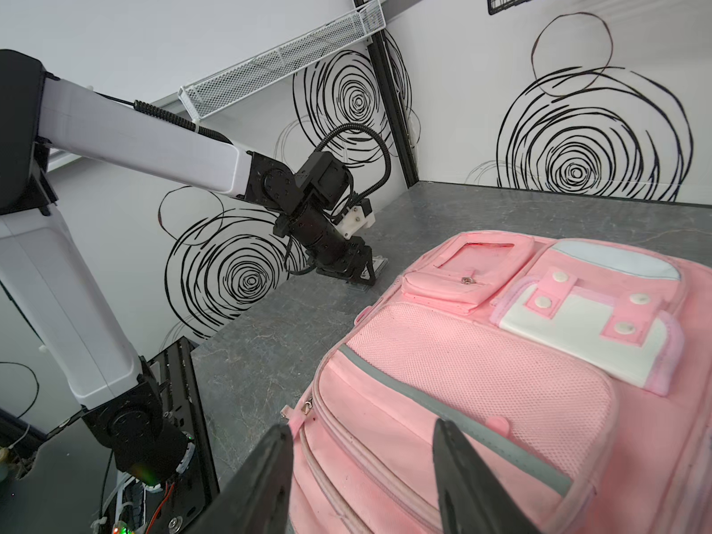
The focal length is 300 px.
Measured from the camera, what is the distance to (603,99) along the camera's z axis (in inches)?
18.96

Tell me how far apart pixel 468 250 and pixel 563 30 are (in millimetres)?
389

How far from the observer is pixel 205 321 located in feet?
2.303

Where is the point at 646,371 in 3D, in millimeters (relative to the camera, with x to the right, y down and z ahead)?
(194, 65, 195)

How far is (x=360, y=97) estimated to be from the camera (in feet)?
2.534

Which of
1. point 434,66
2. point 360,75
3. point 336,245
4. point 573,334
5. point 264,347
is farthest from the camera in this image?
point 360,75

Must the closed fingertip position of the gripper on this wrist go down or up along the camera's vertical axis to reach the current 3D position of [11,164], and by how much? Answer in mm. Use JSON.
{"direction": "up", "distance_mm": 125}

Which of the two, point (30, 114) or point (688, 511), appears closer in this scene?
point (688, 511)

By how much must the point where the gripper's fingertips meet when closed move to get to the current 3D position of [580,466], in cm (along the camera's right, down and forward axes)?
(11.8, 4.8, 6.1)

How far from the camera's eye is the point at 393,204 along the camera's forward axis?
2.648 feet

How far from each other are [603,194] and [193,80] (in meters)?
0.797

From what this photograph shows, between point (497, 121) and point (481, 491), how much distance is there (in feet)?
2.395

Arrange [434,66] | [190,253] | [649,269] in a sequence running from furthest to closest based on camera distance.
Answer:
[434,66] > [190,253] > [649,269]

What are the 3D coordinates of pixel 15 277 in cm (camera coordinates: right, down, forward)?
(-29.3, 0.8, 26.1)

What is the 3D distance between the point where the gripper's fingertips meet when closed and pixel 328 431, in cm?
16.8

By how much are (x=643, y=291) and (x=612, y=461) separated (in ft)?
0.533

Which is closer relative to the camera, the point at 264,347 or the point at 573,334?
the point at 573,334

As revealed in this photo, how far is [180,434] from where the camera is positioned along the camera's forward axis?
1.352 ft

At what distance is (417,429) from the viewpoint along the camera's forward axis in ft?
0.696

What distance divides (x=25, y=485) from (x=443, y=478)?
0.763 meters

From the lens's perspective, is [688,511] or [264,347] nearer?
[688,511]

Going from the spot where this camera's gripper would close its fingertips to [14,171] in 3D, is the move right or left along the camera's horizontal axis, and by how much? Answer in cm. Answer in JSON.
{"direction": "left", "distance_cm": 27.0}

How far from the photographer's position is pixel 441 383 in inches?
9.31

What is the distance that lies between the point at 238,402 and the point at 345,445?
307 mm

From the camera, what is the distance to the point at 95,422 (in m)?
0.321

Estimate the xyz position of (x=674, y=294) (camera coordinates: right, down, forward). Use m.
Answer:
(0.271, 0.022, 0.249)

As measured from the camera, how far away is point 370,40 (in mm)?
733
